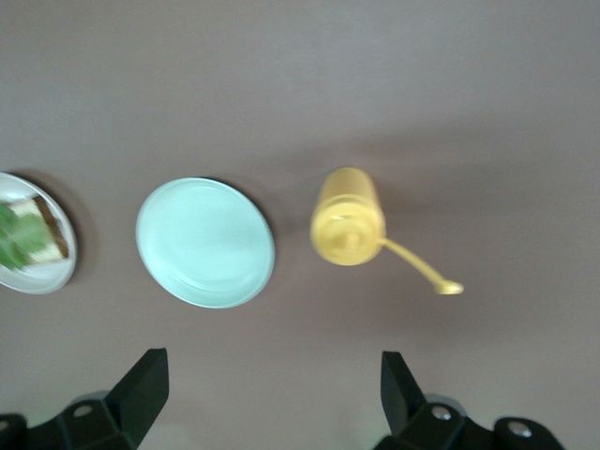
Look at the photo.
Tell me how much more distant the spot at 367,407 is than the spot at 322,175.
Answer: 5.0 inches
Depth reading at the spot at 527,277?
Answer: 19.0 inches
distance from camera to the spot at 129,149?
Answer: 19.9 inches
what is distance between the spot at 322,175 and the spot at 425,177
Answer: 5.2 inches
